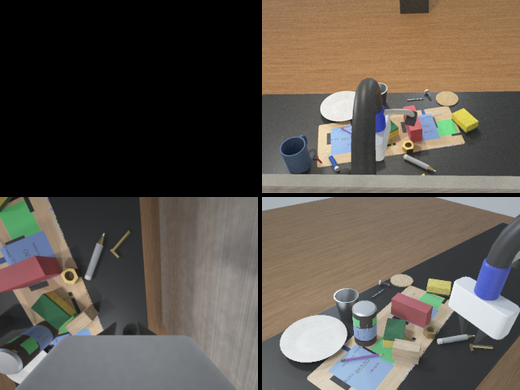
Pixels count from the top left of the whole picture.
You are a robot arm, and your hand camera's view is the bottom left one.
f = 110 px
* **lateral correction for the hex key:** left
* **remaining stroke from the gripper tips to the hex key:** 5.4 in
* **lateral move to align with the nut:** left by 6.1 in
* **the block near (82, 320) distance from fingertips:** 6.2 in
